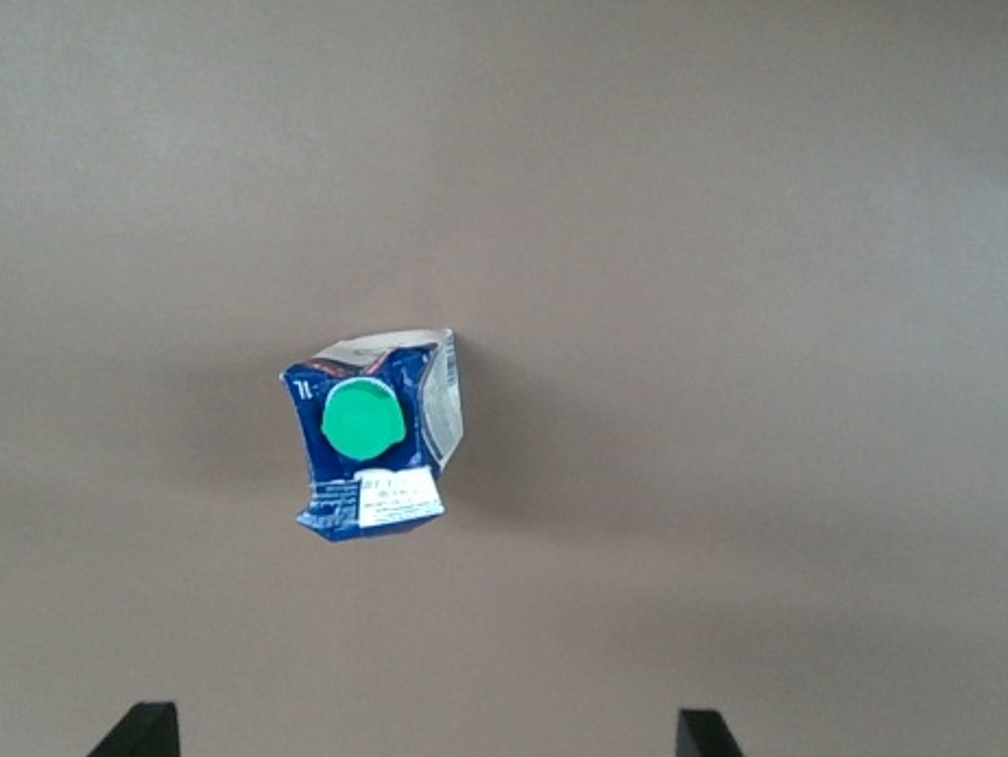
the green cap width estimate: 33 mm
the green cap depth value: 349 mm
